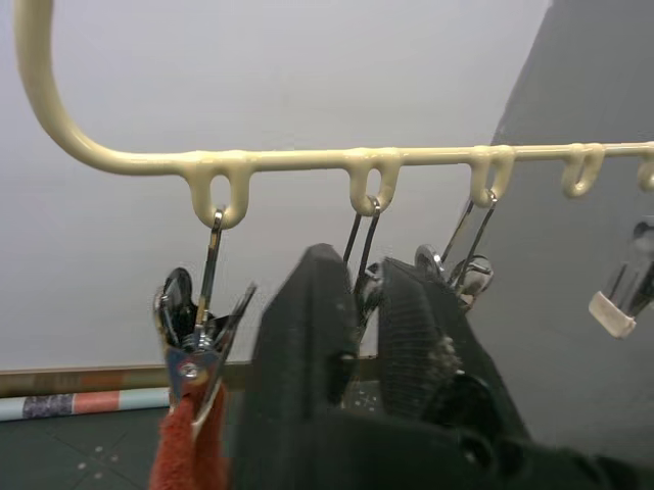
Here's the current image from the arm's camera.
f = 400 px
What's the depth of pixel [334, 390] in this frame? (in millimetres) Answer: 64 mm
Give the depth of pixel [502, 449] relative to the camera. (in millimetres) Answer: 54 mm
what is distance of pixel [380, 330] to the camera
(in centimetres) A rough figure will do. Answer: 9 cm
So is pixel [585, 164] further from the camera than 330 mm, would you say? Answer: nope
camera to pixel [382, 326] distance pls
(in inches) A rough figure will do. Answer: 3 in
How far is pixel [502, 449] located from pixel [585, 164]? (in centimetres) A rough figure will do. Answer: 19 cm
